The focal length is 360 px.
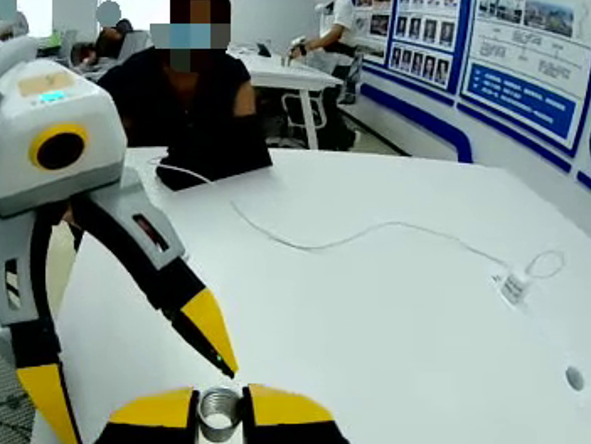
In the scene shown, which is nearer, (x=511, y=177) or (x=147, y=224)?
(x=147, y=224)

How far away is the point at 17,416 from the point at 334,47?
9.412 ft

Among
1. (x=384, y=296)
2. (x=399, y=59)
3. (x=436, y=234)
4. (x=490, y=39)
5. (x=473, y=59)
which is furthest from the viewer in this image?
(x=399, y=59)

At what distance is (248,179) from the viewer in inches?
25.50

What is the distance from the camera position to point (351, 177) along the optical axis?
73.1cm

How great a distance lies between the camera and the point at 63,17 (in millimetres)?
3122

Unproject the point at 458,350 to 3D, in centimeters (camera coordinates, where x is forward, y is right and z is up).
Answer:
(36.1, 19.4, -14.4)

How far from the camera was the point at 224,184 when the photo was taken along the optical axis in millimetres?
612

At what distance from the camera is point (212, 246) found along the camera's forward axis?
17.75 inches

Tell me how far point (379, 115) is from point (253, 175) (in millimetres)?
3556

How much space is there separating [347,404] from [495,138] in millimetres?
2629

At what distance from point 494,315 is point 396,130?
3436mm

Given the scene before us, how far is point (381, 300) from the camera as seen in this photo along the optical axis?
1.366 feet

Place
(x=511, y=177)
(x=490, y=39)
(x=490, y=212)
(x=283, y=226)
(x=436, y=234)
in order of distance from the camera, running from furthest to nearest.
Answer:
(x=490, y=39), (x=511, y=177), (x=490, y=212), (x=436, y=234), (x=283, y=226)

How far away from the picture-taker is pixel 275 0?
392.2cm

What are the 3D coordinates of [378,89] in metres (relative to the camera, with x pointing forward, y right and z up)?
(3.814, 0.994, 1.489)

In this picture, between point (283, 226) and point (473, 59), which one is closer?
point (283, 226)

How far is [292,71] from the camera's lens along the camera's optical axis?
7.350 ft

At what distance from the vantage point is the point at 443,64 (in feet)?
8.960

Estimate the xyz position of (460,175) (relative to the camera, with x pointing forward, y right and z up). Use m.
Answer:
(0.903, 0.462, 0.124)

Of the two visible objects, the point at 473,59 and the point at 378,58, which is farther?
the point at 378,58

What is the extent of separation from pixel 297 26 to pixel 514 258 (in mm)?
4458

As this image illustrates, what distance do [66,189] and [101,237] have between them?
3.7cm
